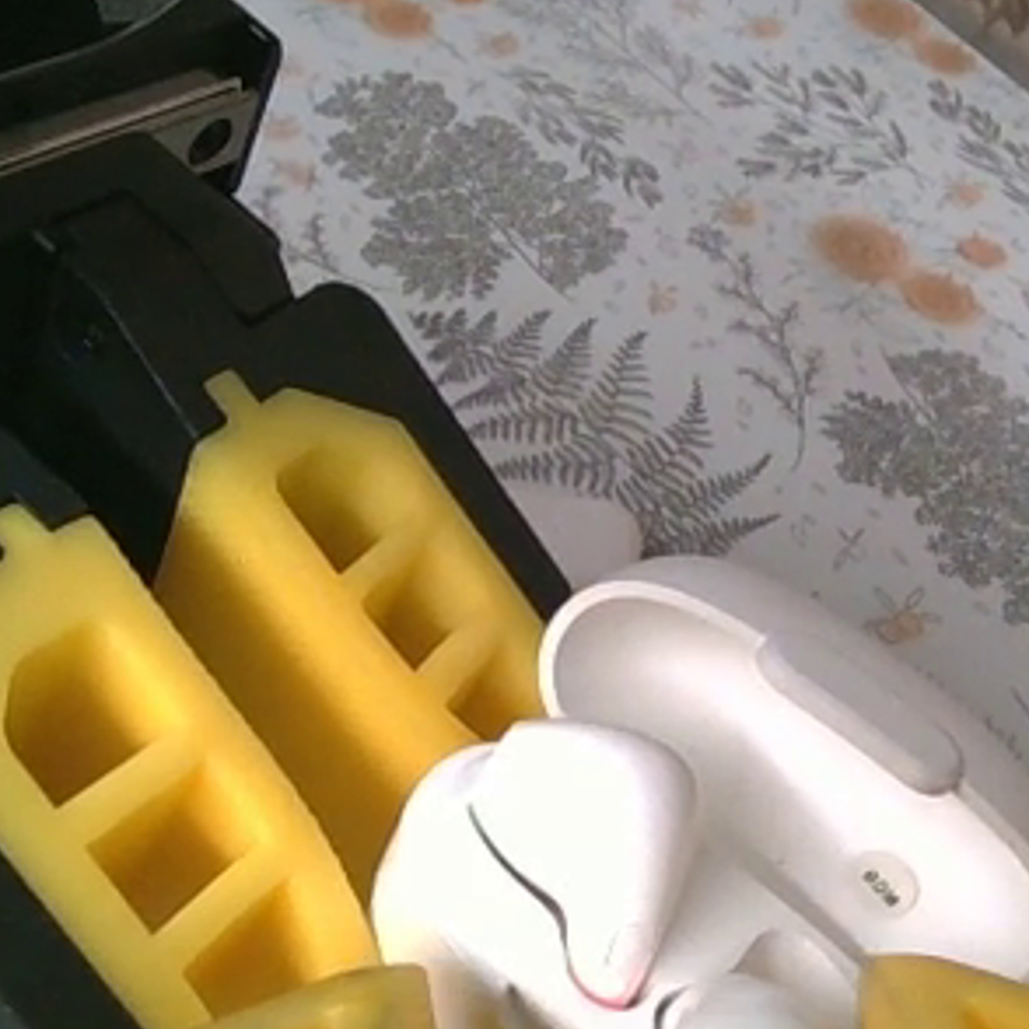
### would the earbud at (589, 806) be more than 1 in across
no

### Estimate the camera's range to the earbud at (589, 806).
3.7 in

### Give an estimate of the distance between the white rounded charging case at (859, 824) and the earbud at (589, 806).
0.8 in

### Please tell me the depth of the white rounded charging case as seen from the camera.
3.9 in

